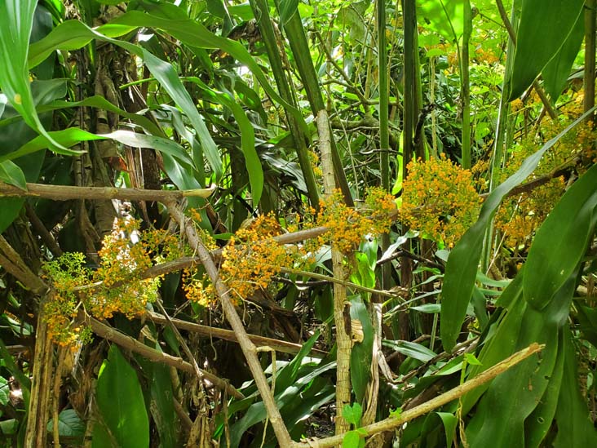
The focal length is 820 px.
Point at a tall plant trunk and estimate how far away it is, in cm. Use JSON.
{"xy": [337, 289], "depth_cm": 156.7}
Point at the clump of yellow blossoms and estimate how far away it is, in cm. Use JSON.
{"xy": [272, 255], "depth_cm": 142.3}
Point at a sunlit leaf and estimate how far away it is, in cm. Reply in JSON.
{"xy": [121, 402], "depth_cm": 163.4}
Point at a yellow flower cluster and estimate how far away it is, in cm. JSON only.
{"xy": [108, 279], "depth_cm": 143.0}
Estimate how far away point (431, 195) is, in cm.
148.1
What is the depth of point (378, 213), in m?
1.496
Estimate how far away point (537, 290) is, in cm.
137.0
